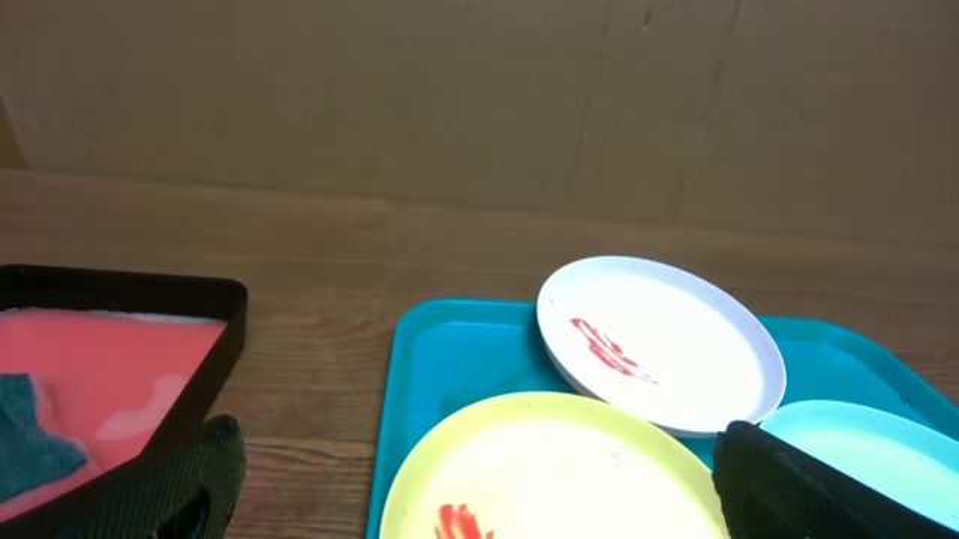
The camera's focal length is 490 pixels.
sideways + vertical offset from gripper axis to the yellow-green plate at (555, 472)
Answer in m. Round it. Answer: Right by 0.04m / down by 0.16m
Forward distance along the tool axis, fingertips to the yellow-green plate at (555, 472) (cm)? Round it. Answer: 13cm
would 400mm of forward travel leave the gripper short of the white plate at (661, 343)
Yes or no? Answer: No
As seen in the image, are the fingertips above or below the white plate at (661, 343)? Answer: Below
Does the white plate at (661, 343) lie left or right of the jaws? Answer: Right
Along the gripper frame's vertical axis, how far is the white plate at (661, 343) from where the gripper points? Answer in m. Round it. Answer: Down by 0.15m
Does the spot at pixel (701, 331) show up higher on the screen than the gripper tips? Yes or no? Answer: Yes
